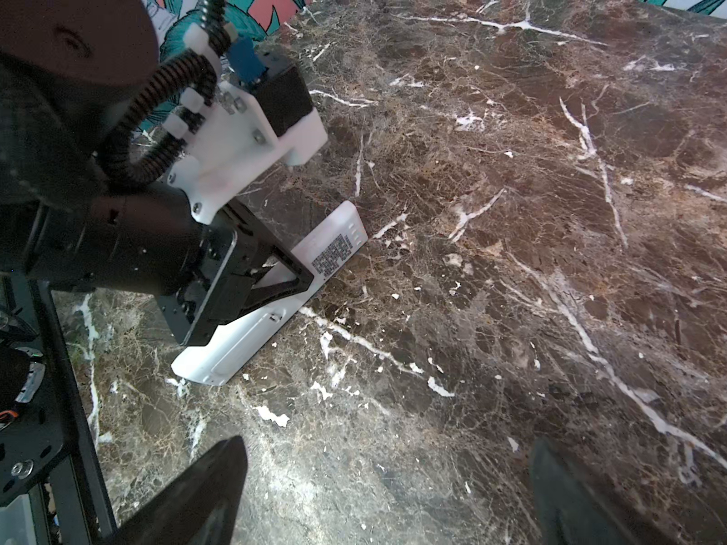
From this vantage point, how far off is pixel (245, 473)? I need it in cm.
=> 9.8 centimetres
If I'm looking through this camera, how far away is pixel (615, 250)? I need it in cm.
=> 22.8 centimetres
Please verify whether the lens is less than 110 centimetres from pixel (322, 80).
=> yes
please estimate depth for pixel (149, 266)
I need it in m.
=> 0.157 metres
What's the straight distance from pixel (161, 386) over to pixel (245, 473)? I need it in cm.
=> 24.5 centimetres
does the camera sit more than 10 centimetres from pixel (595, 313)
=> yes
